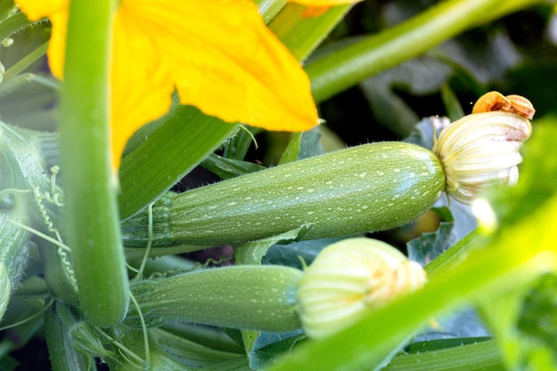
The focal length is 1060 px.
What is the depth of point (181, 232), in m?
0.504
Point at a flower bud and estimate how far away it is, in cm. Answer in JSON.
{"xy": [352, 284], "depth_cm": 38.3}
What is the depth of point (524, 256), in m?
0.314
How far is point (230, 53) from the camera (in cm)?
42.4
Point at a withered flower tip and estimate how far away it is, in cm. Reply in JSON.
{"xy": [484, 145], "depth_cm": 50.0}
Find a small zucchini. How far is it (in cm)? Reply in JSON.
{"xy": [303, 197], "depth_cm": 49.3}
